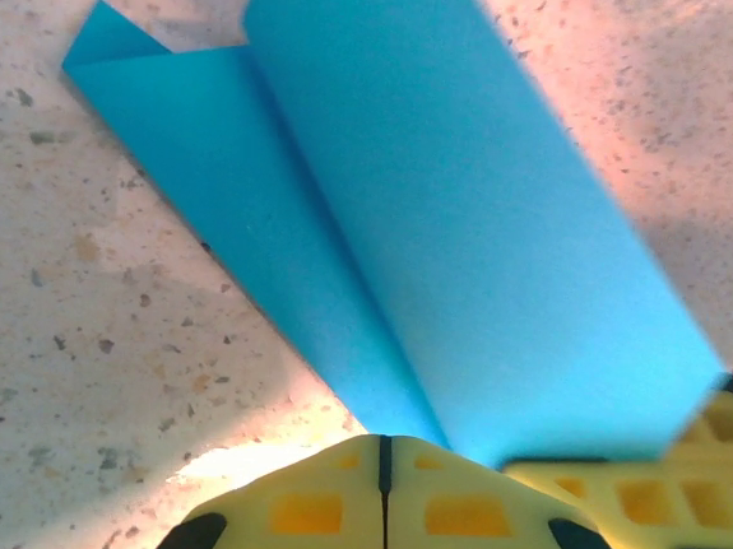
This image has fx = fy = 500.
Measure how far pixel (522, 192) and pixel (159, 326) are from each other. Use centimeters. 6.8 centimeters
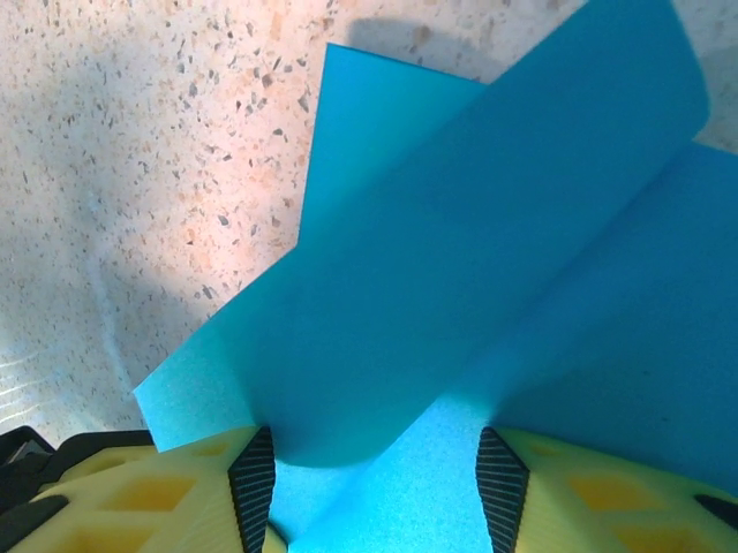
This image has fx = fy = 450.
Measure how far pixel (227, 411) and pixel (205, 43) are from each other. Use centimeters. 9.1 centimeters
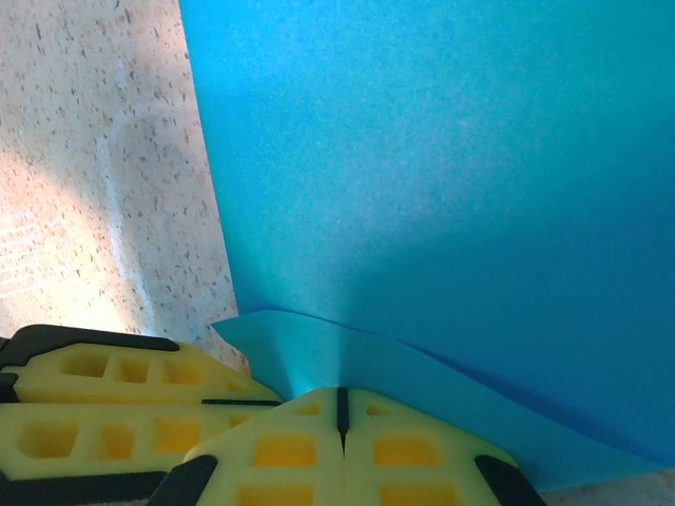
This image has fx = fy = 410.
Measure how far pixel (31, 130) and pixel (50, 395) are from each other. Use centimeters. 15.6 centimeters
